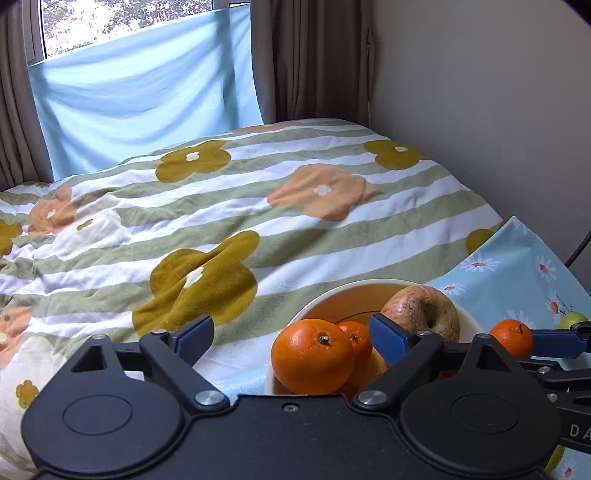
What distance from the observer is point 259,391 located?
0.692 feet

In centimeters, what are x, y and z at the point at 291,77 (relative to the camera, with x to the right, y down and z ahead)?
(0.5, -83.7, 109.4)

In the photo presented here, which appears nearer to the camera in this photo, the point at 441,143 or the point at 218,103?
the point at 441,143

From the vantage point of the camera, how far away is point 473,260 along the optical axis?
0.337 metres

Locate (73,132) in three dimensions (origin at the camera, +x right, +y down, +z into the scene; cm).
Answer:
(-105.2, -59.9, 91.6)

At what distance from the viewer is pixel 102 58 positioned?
0.766m

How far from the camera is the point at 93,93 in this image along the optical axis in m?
0.856

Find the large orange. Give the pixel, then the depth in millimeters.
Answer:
(312, 356), 166 millimeters

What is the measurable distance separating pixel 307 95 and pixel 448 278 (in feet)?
3.926

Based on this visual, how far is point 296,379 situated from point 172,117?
1344 mm

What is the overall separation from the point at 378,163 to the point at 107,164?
1241mm

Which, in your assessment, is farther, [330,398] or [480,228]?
[480,228]

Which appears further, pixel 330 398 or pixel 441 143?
pixel 441 143

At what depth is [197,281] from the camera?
1.629ft

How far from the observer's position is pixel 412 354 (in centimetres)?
8.3

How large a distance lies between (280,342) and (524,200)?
939 mm

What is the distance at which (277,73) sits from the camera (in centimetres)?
108.8

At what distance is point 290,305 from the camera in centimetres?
48.4
